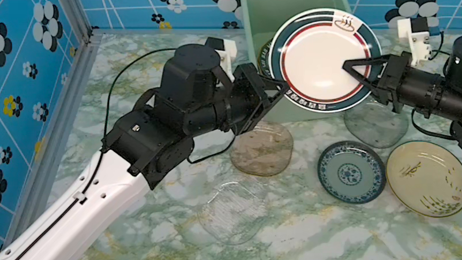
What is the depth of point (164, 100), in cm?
51.7
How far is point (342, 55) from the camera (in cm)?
70.2
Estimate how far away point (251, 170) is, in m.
0.96
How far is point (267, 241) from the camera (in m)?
0.86
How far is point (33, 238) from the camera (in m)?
0.42
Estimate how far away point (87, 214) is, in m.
0.44
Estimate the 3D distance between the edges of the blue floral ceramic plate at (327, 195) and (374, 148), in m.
0.16
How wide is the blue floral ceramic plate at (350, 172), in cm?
14.3
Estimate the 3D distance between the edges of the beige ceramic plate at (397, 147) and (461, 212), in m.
0.18
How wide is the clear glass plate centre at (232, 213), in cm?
13.1
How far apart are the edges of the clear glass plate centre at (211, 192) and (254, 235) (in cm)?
12.6
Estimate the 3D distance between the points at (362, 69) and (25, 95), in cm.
74.9
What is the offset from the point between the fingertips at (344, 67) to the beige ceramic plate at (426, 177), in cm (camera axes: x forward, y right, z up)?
24.7, 23.0, -24.1
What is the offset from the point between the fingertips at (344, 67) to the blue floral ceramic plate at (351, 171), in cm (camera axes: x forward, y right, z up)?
25.9, 6.6, -23.3
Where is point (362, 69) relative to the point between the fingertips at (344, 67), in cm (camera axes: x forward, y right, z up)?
-1.4, 2.6, -0.4
